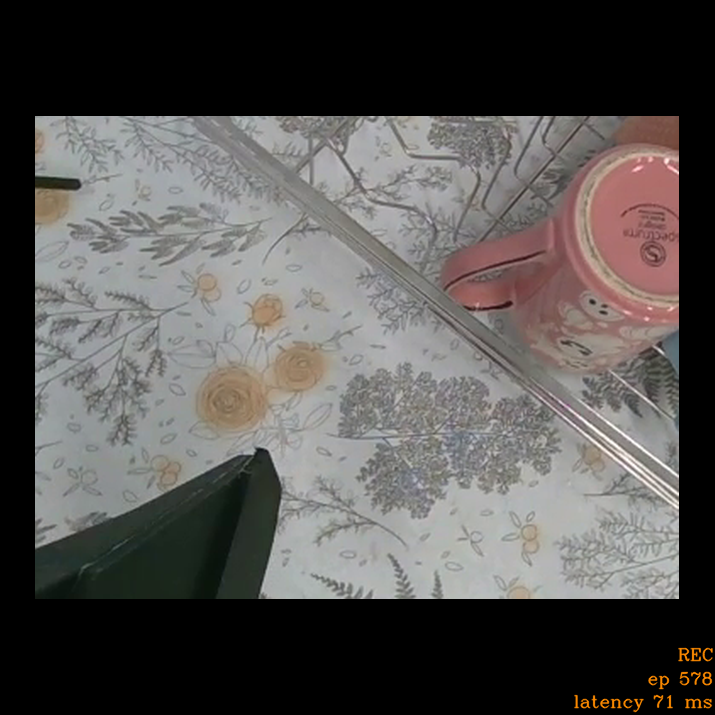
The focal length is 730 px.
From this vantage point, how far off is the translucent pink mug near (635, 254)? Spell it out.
thirty centimetres
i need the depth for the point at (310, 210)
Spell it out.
forty-one centimetres
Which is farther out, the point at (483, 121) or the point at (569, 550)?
the point at (483, 121)
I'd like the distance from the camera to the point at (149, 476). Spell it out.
forty-three centimetres
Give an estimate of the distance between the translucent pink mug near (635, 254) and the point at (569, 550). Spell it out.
nineteen centimetres
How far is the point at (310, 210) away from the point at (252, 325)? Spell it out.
eight centimetres
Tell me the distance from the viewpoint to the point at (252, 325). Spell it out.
forty-four centimetres
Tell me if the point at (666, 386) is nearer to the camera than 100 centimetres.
yes
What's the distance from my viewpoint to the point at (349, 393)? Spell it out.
forty-three centimetres
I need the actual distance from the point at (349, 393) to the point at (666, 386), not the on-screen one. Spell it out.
twenty centimetres
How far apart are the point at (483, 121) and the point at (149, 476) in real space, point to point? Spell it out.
thirty centimetres
